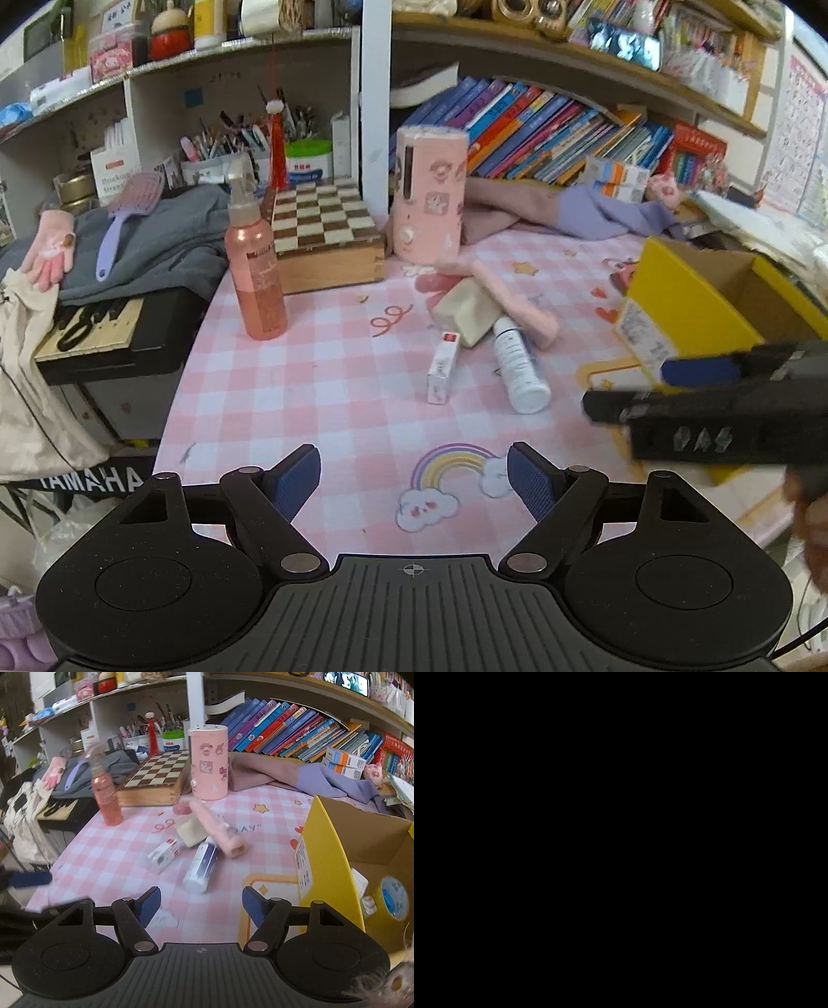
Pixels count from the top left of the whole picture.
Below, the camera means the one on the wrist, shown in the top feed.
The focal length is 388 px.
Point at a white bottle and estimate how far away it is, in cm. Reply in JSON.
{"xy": [520, 364], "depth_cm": 30.1}
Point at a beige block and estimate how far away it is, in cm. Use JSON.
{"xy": [467, 308], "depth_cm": 33.6}
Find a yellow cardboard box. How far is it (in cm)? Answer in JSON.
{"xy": [687, 311], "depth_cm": 28.1}
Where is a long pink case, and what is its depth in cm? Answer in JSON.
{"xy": [512, 306], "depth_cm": 32.9}
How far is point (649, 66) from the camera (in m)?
0.46
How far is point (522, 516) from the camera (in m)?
0.24
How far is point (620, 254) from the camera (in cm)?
55.6
